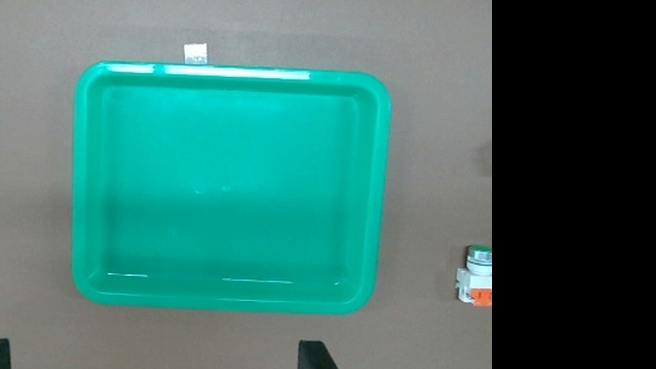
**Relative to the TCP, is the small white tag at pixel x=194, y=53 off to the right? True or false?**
True.

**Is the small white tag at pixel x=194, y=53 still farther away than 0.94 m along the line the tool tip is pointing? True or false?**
False.

